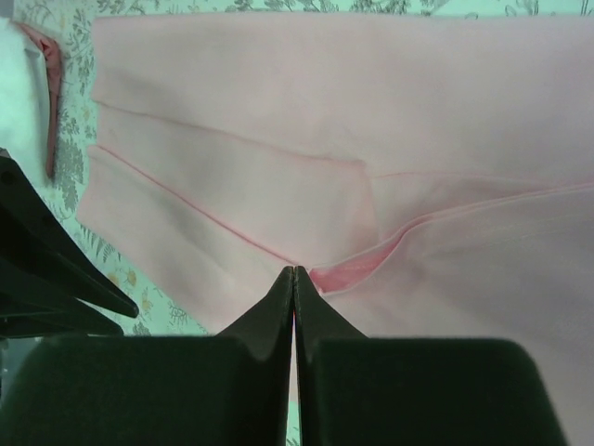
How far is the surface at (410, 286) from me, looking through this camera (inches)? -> About 8.1 in
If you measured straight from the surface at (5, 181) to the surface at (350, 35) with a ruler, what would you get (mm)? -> About 216 mm
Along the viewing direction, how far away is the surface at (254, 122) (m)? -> About 0.270 m
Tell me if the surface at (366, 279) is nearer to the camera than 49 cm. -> Yes
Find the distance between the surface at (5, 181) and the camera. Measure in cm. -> About 20.5 cm
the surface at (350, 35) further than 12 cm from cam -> Yes
